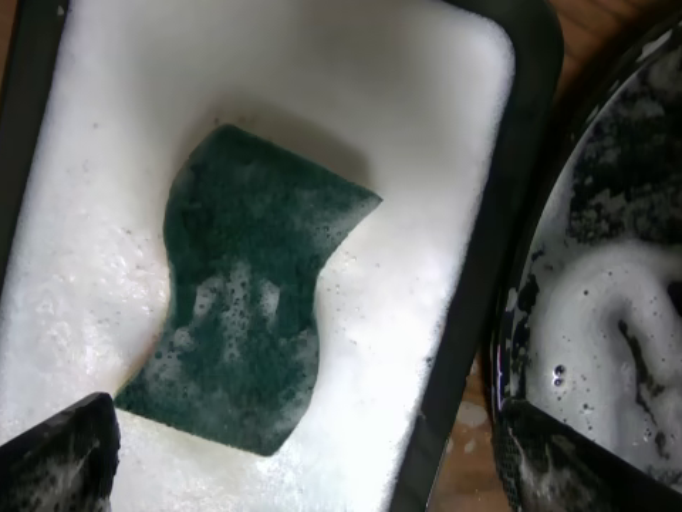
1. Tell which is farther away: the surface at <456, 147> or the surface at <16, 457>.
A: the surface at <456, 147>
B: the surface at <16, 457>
A
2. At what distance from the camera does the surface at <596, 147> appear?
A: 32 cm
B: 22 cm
B
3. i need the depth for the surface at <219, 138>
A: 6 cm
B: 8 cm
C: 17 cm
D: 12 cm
C
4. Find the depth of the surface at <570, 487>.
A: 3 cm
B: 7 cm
B
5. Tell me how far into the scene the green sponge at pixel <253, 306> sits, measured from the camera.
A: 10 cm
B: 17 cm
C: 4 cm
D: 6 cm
B
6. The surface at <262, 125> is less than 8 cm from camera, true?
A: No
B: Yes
A
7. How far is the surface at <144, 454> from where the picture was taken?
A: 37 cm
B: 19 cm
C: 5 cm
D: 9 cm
B
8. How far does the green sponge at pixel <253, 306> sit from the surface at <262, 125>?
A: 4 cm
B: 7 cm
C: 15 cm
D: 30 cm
B
